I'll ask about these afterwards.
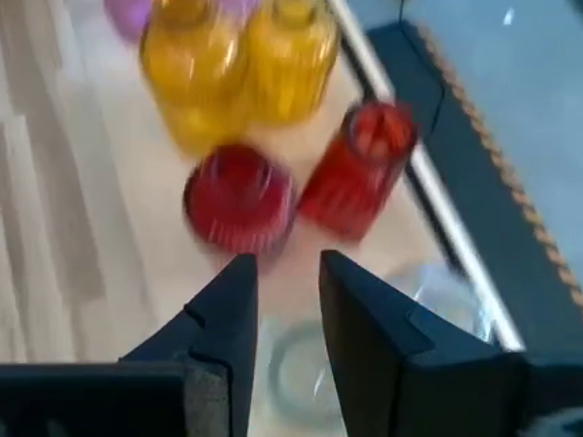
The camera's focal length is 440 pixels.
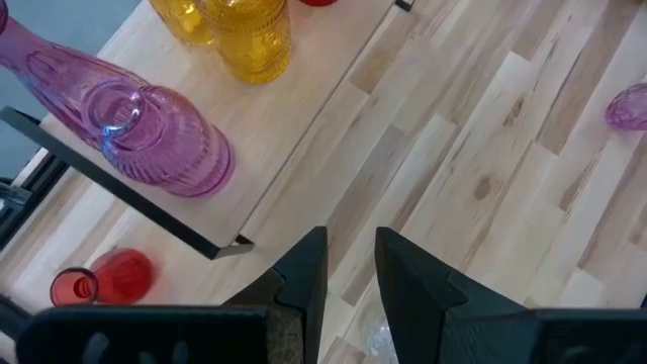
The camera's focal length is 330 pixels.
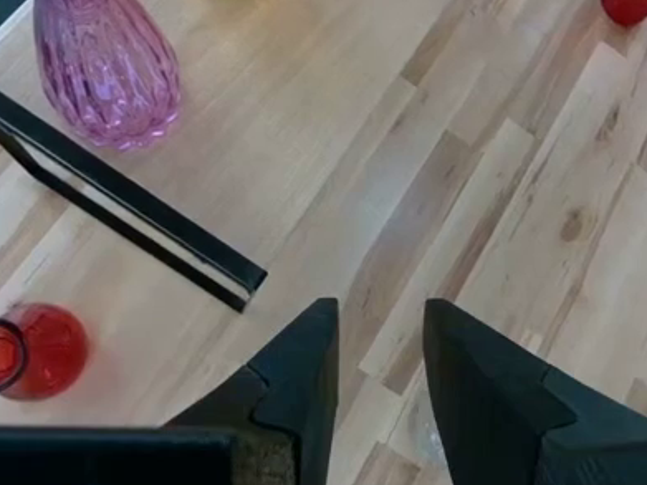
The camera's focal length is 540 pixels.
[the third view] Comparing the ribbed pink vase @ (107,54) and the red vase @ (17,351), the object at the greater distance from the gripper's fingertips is the red vase.
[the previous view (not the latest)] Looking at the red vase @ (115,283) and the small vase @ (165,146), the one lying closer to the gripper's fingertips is the small vase.
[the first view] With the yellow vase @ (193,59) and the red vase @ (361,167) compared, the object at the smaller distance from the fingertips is the red vase.
